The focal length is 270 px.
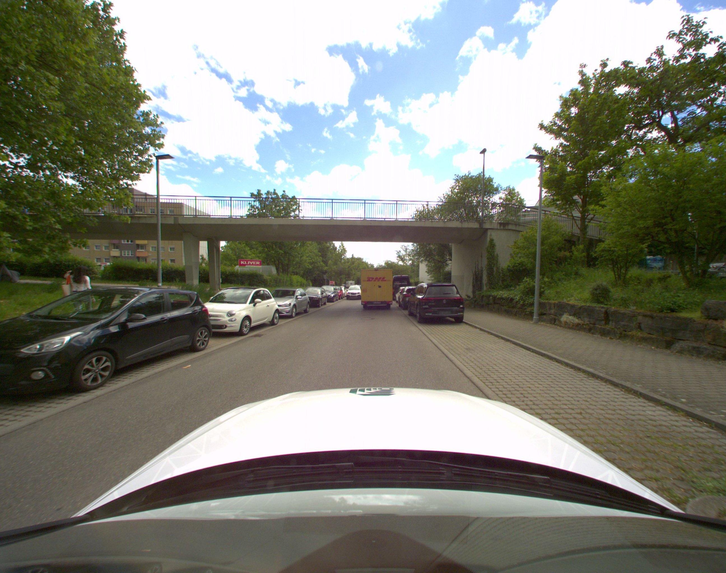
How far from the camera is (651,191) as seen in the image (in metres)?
7.11

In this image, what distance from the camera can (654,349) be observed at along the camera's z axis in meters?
5.77

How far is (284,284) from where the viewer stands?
31428 mm

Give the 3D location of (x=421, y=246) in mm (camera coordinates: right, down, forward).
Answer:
(4995, -3519, 25214)

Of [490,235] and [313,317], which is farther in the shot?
[490,235]

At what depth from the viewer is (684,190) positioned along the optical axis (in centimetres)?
730

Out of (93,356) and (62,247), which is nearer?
(93,356)

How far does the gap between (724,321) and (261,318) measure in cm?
1130

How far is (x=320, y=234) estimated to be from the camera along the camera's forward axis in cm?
1727

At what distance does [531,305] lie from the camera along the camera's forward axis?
11.3 m

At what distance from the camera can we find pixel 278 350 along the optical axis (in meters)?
6.59

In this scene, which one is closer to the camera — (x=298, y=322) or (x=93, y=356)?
(x=93, y=356)

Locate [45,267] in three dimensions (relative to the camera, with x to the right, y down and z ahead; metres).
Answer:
(-25.93, -1.35, 21.84)

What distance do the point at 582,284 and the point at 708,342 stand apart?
5.73 metres

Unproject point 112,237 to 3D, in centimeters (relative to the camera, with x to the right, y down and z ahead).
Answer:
(-1767, -324, 1876)

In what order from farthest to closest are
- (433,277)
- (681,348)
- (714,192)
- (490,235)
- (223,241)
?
1. (433,277)
2. (223,241)
3. (490,235)
4. (714,192)
5. (681,348)

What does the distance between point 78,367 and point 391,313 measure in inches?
503

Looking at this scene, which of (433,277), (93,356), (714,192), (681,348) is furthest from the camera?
(433,277)

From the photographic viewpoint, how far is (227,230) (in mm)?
16469

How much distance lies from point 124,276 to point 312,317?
744 inches

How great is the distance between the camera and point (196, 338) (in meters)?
6.24

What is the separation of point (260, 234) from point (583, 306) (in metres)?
16.3

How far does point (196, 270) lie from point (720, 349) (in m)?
21.3
